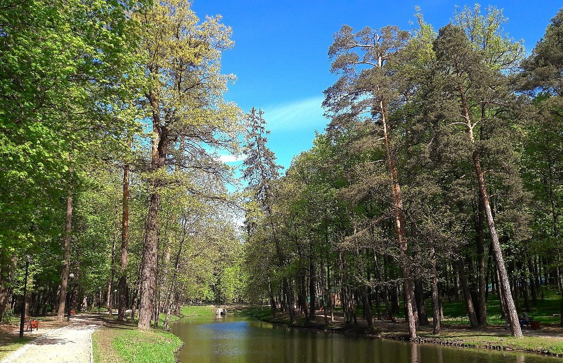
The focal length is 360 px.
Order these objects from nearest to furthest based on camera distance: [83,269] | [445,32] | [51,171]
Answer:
[51,171] < [445,32] < [83,269]

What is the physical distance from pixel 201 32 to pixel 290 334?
2324 cm

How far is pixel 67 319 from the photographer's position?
27.0 metres

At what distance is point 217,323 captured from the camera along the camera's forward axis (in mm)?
45688

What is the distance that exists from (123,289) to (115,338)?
40.0 ft

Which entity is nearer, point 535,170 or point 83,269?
point 535,170

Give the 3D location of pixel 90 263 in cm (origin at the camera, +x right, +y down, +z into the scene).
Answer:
(-1832, 791, 3506)

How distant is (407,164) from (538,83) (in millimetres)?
8066

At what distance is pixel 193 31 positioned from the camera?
20.5 meters

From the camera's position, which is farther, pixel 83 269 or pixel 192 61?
pixel 83 269

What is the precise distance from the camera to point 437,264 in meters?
25.6

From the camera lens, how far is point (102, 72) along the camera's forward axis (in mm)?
12844

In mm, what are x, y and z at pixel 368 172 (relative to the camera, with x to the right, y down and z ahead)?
(5384, -534, 22453)

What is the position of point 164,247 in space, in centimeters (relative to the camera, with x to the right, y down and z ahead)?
(-887, 503, 2766)

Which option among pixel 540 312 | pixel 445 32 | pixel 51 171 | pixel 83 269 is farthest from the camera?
pixel 83 269

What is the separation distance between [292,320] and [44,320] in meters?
21.7

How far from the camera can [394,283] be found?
2708 centimetres

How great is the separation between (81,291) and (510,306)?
45.4 m

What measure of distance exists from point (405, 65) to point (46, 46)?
73.7ft

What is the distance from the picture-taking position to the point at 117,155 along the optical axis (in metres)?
14.6

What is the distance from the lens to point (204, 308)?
74438 millimetres

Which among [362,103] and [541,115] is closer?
[541,115]

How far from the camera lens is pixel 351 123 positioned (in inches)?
950
